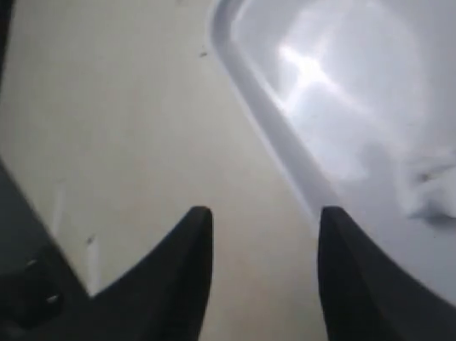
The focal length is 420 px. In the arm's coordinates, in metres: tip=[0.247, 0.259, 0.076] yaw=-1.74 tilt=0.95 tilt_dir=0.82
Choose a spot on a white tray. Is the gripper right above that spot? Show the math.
White tray: at (367, 51)
Spot straight below the gripper: (417, 218)
Error right in the picture ≈ -0.023 m
Error up in the picture ≈ 0.077 m
Picture right, in the arm's axes = (cos(yaw), sin(yaw)) = (cos(-1.74), sin(-1.74)) = (-0.168, -0.986)
Picture up, in the arm's axes = (-sin(yaw), cos(yaw)) = (0.986, -0.168)
Move = error right * picture right + error up * picture up = -0.023 * (-0.168, -0.986) + 0.077 * (0.986, -0.168) = (0.080, 0.010) m
New position = tip + move = (0.247, 0.259) + (0.080, 0.010) = (0.327, 0.269) m
Distance to move = sqrt(0.080^2 + 0.010^2) = 0.081 m
Lined up (within 0.02 m)? 0.081 >= 0.02, so no
